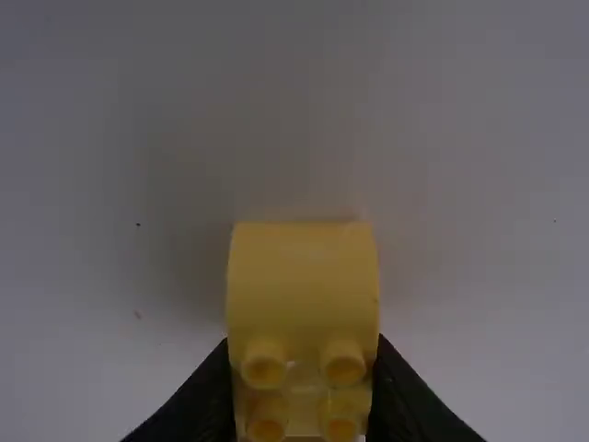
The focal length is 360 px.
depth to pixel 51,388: 115 millimeters
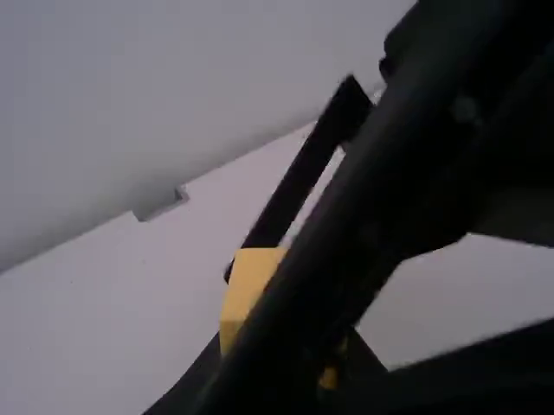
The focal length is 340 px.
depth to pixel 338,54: 524 millimeters
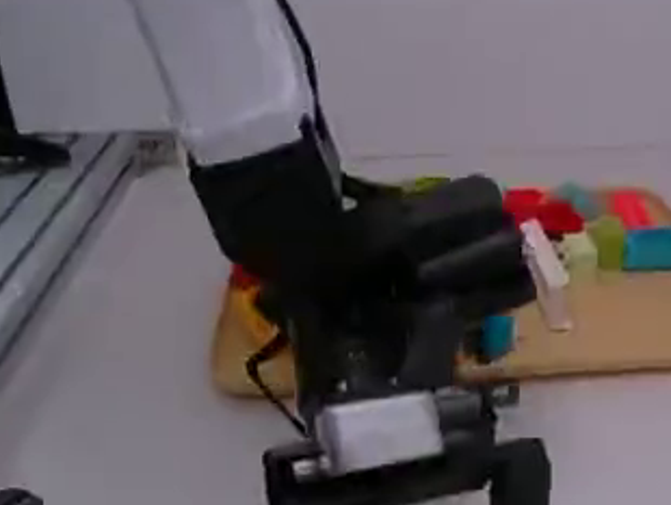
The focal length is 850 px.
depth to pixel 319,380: 395 millimeters
